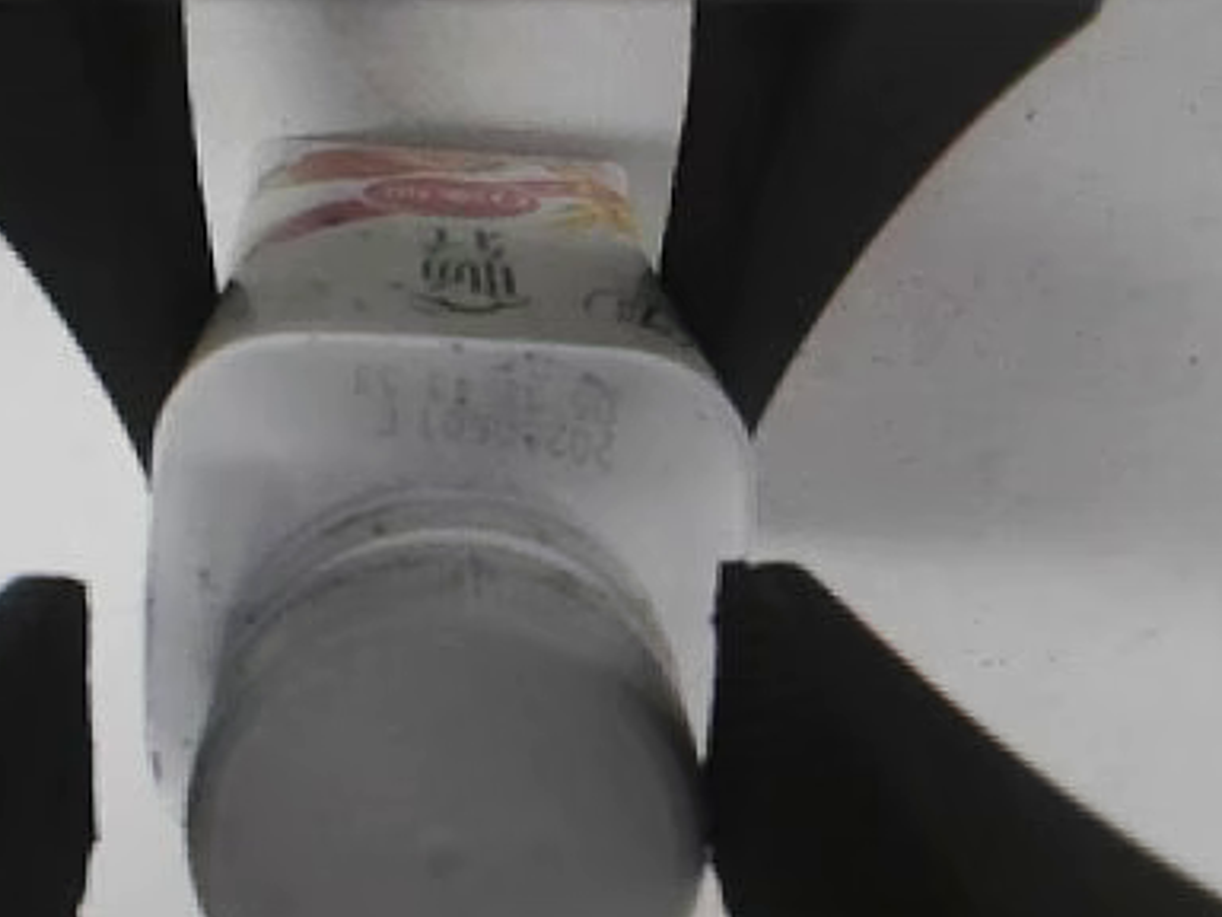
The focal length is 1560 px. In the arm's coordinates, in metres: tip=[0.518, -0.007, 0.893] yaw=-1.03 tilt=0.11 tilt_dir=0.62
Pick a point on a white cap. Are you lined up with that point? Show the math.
White cap: pixel (447, 835)
Where the gripper would land: (406, 690)
Offset right in the picture ≈ 0.003 m
Offset up in the picture ≈ -0.008 m
Picture right, in the arm's axes = (cos(yaw), sin(yaw)) = (cos(-1.03), sin(-1.03)) = (0.515, -0.857)
Picture up, in the arm's axes = (-sin(yaw), cos(yaw)) = (0.857, 0.515)
Move = offset right × picture right + offset up × picture up = 0.003 × (0.515, -0.857) + (-0.008) × (0.857, 0.515) = (-0.005, -0.007) m
New position = tip + move = (0.518, -0.007) + (-0.005, -0.007) = (0.513, -0.014) m
Distance to move = √((-0.005)² + (-0.007)²) = 0.009 m
Lined up (within 0.02 m)? 0.009 < 0.02, so yes
